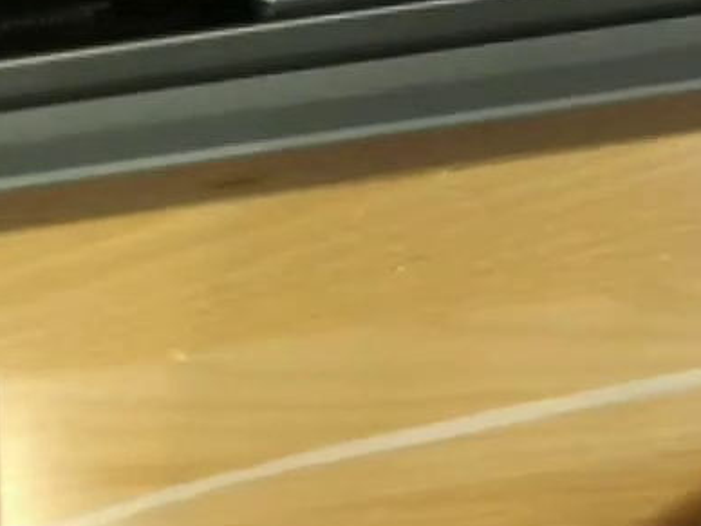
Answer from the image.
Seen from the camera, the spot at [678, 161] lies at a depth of two hundred sixty-seven millimetres.
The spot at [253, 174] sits two hundred fifty-seven millimetres from the camera.
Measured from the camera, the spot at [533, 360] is two hundred seventy-nine millimetres away.
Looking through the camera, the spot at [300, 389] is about two hundred sixty-nine millimetres away.
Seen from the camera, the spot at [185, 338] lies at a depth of two hundred fifty-eight millimetres.
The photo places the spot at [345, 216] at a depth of two hundred fifty-six millimetres.
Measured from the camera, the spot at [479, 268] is two hundred sixty-seven millimetres away.
